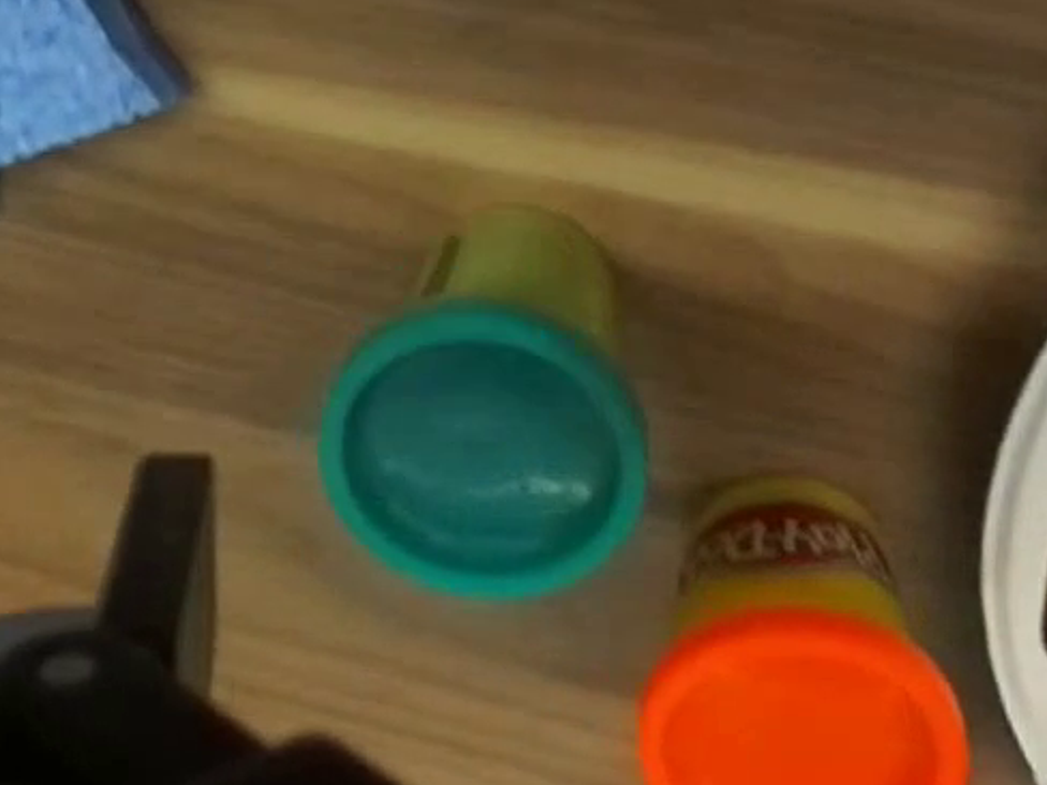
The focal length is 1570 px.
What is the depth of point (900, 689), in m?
0.241
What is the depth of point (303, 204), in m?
0.286
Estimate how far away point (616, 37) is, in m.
0.260
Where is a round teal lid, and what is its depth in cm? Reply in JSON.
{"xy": [481, 451], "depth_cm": 24.3}
